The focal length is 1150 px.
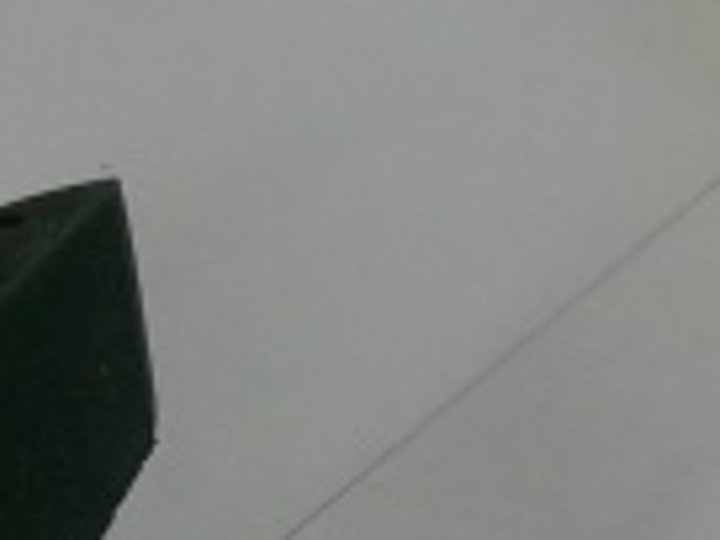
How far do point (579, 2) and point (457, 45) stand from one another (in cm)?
3.2

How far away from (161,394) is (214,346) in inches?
0.51

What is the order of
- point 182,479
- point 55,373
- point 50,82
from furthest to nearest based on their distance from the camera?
point 50,82 → point 182,479 → point 55,373

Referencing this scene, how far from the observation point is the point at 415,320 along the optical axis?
0.22 metres

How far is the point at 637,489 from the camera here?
19.9cm

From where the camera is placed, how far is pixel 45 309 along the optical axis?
0.289ft

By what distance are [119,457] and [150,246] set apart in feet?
0.45

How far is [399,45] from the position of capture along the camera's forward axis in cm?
26.1

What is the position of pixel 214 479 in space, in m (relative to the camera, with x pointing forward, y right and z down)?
(0.203, -0.024, 0.036)

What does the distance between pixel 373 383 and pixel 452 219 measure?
1.61 inches

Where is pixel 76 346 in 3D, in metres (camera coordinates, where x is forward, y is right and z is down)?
(0.093, -0.021, 0.006)

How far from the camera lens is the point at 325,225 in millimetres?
234

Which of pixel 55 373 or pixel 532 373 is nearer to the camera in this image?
pixel 55 373

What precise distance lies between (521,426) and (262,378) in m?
0.05

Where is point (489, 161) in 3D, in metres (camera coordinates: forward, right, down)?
(0.242, 0.028, -0.023)

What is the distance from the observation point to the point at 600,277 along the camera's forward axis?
225mm

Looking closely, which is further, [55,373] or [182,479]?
[182,479]

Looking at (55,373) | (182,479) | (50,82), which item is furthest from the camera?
(50,82)

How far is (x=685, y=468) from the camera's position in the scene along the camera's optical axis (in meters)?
0.20

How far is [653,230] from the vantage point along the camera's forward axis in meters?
0.23

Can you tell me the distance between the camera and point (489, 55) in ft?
0.85
